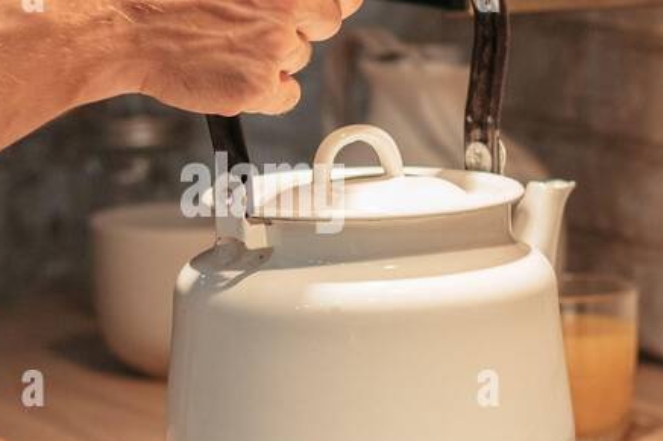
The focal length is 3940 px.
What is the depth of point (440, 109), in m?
2.440
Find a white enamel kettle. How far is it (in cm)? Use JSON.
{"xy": [378, 332], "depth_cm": 192.0}
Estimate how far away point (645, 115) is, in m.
2.504
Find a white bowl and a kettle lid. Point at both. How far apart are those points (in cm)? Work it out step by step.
White bowl: at (141, 278), depth ≈ 249.1 cm
Kettle lid: at (378, 184), depth ≈ 197.3 cm
Difference in the image plane ≈ 14.3 cm
Depth difference = 249.1 − 197.3 = 51.8 cm
Total distance = √(difference in the image plane² + depth difference²) = √(14.3² + 51.8²) = 53.7 cm
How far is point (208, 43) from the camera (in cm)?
193.4
